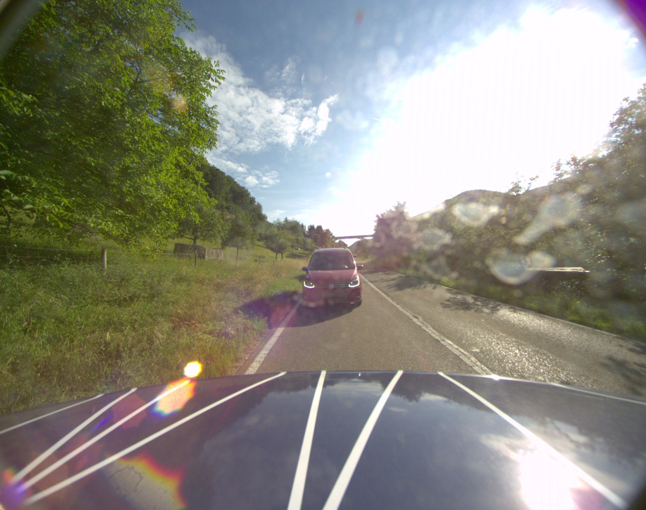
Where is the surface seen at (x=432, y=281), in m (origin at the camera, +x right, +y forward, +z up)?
(5.56, 11.62, -1.24)

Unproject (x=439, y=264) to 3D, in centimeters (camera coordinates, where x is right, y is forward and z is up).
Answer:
(792, 1564, -45)

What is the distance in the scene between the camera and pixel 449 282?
10820mm

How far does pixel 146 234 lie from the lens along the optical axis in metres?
8.70

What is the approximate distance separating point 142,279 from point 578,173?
14268 millimetres

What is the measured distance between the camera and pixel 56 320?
388cm

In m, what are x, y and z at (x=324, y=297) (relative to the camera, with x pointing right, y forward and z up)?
(0.00, 6.18, -1.09)

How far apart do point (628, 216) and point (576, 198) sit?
129 cm

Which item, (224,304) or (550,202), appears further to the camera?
(550,202)

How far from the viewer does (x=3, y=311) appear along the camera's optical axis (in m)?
3.56

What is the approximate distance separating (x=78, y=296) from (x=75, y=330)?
2.37m

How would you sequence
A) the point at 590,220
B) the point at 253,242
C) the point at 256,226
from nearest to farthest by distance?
the point at 590,220
the point at 253,242
the point at 256,226

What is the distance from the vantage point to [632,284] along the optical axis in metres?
5.54

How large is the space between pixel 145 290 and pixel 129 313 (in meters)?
1.09

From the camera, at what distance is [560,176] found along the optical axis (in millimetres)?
7602

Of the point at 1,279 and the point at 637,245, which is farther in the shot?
the point at 637,245

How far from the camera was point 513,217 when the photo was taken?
18443 millimetres

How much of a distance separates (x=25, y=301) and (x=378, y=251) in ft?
115

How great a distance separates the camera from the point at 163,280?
24.8 ft

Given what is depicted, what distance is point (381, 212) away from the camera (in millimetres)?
34014

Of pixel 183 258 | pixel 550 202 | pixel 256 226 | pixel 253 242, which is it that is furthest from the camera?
pixel 256 226

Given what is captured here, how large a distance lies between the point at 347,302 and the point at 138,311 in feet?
16.5
